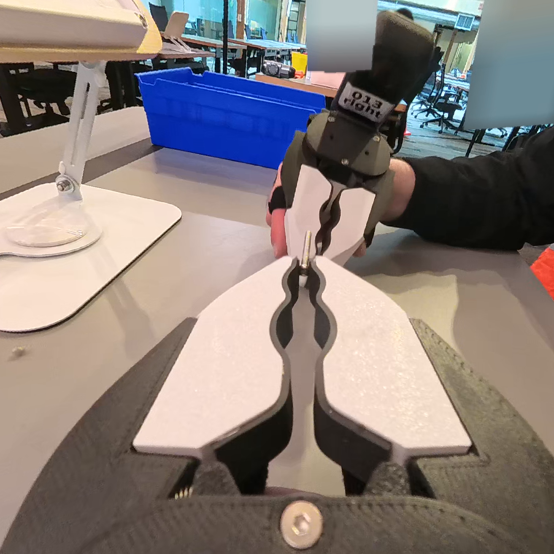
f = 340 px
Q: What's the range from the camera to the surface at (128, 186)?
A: The surface at (128, 186) is at a depth of 45.9 centimeters.
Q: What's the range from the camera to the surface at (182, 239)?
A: The surface at (182, 239) is at a depth of 36.6 centimeters.
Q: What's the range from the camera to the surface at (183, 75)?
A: The surface at (183, 75) is at a depth of 69.1 centimeters.
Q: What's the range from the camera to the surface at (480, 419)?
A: The surface at (480, 419) is at a depth of 6.4 centimeters.
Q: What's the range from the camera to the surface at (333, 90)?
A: The surface at (333, 90) is at a depth of 166.0 centimeters.
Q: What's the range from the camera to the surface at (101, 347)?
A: The surface at (101, 347) is at a depth of 23.9 centimeters.
